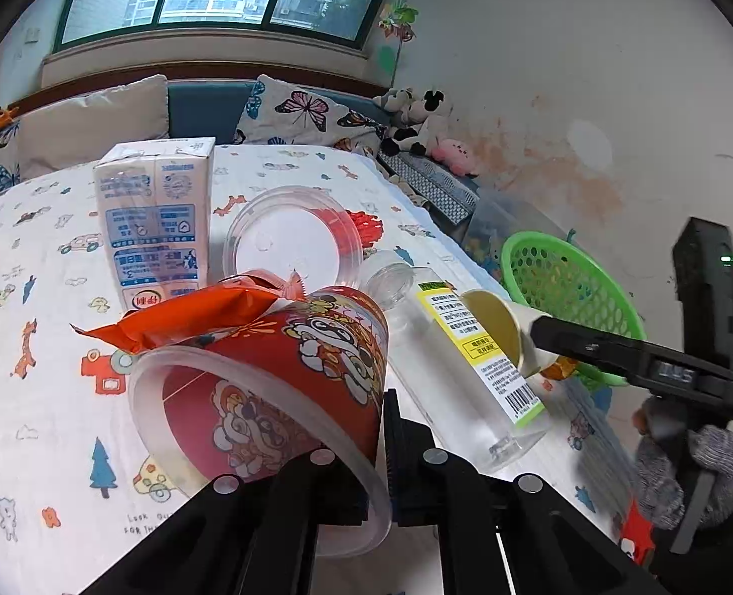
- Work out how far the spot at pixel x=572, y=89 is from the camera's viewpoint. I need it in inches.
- The distance between the lens and the spot at pixel x=572, y=89 is 28.8 in.
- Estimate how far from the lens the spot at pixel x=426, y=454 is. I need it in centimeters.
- From the viewpoint of this photo, the spot at pixel x=426, y=454 is 7.4 cm away.
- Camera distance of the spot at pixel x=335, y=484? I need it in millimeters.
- In this image, the depth of the spot at pixel x=335, y=484 is roughly 67 mm.
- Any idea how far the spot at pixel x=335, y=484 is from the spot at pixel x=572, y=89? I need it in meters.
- Straight-line distance, the spot at pixel x=335, y=484 to the spot at pixel x=572, y=89: 1.281 m.
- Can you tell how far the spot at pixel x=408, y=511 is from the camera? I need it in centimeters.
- The spot at pixel x=408, y=511 sits 5.9 cm from the camera.
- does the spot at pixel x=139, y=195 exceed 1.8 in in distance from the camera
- Yes.
